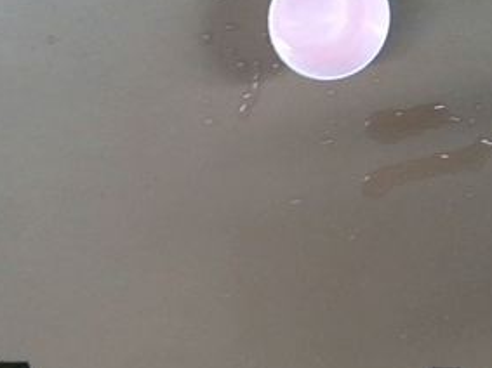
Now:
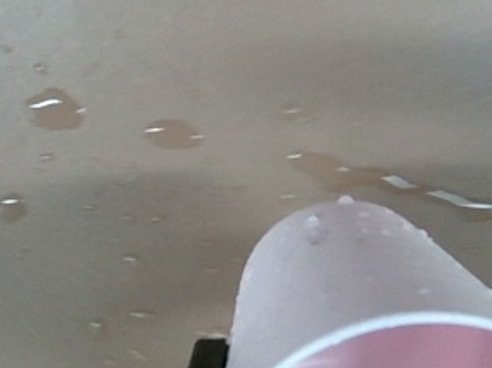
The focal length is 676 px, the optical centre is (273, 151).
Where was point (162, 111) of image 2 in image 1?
out of view
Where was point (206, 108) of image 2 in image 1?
out of view
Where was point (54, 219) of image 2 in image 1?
out of view
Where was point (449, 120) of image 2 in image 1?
out of view
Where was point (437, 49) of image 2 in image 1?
out of view
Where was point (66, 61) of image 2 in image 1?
out of view
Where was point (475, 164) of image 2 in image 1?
out of view
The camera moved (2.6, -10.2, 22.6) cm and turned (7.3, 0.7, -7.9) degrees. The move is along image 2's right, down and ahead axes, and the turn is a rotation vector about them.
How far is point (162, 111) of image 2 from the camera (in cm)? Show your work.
In image 1: out of view, so can't triangulate
Depth by eye: about 26.9 cm
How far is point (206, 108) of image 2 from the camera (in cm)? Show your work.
In image 1: out of view, so can't triangulate
Depth by eye: about 27.0 cm
